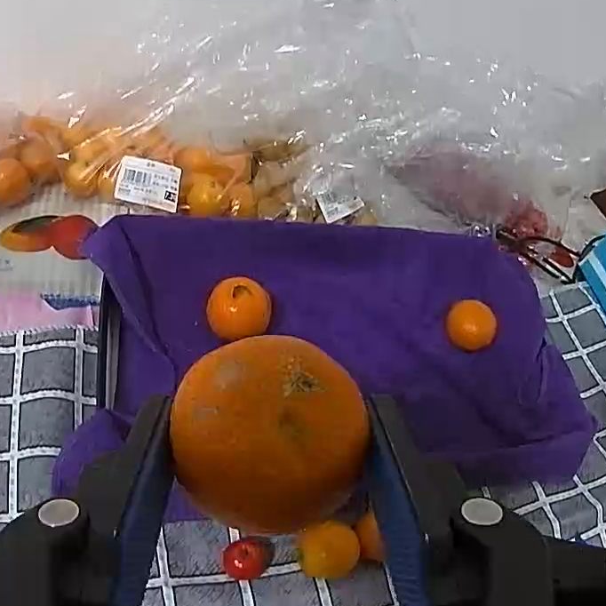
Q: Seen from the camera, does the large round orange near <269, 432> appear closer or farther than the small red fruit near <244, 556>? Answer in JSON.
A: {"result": "closer"}
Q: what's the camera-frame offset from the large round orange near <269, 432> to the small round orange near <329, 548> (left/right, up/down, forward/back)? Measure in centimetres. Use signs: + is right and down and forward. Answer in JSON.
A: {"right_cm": 3.2, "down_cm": 11.7, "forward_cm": 16.4}
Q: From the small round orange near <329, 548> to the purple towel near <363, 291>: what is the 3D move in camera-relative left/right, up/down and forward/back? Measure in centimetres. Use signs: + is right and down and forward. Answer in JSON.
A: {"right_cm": 4.3, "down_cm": -12.9, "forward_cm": 16.2}
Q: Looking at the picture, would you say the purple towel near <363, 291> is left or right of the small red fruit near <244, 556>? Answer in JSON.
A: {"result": "right"}
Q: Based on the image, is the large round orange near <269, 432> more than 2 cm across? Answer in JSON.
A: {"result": true}
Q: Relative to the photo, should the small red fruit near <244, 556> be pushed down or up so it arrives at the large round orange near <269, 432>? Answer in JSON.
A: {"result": "up"}
